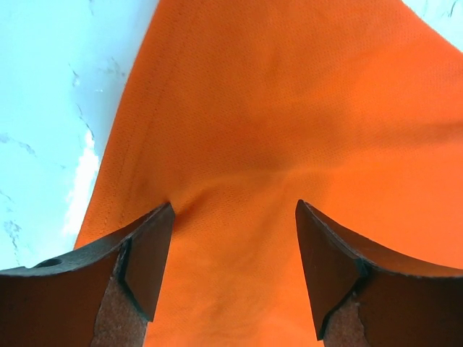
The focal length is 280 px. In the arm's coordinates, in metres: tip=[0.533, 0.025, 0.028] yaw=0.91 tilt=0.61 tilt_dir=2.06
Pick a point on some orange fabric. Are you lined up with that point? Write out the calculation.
Orange fabric: at (275, 108)
Where the gripper would land, going straight down: (227, 202)
Offset right in the picture ~ 0.026 m
Offset up in the picture ~ 0.051 m
Picture right, in the arm's axes = (cos(yaw), sin(yaw)) = (cos(0.91), sin(0.91)) = (0.614, 0.790)
Picture up, in the arm's axes = (-sin(yaw), cos(yaw)) = (-0.790, 0.614)
Move = offset right * picture right + offset up * picture up = 0.026 * (0.614, 0.790) + 0.051 * (-0.790, 0.614) = (-0.024, 0.052) m
Target = tip + move = (0.533, 0.025) + (-0.024, 0.052) = (0.509, 0.077) m
Distance to move = sqrt((-0.024)**2 + 0.052**2) = 0.057 m
Lined up (within 0.02 m)? 0.057 >= 0.02, so no
